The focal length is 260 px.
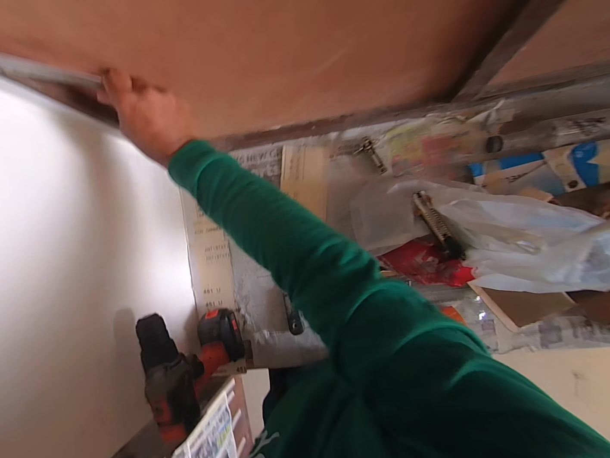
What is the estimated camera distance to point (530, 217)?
1.348ft

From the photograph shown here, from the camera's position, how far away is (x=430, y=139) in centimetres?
54.2

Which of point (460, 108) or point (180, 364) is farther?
point (460, 108)

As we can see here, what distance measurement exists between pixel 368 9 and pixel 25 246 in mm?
486

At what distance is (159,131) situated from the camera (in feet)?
1.080

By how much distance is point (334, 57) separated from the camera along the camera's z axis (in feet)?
1.181

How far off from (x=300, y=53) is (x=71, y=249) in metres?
0.417

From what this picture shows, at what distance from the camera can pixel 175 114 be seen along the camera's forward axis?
344 mm

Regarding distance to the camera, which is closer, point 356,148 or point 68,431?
point 68,431

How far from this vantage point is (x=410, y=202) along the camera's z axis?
1.473ft

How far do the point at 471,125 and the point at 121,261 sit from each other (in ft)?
2.308

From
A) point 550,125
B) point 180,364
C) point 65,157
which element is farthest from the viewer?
point 550,125

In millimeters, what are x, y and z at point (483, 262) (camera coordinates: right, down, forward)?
(278, 53, 411)

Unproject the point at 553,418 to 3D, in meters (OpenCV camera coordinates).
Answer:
(0.147, 0.111, 0.156)

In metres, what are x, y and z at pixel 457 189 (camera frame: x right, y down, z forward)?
(0.251, -0.064, 0.435)

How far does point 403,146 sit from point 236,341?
21.76 inches

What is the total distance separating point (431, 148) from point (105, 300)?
0.647 metres

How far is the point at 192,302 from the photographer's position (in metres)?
0.610

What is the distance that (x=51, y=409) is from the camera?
1.059ft

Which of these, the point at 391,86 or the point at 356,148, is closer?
the point at 391,86

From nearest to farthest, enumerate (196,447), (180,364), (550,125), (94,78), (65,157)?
(94,78)
(65,157)
(180,364)
(550,125)
(196,447)

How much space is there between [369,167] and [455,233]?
0.207 metres

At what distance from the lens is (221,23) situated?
0.921 feet
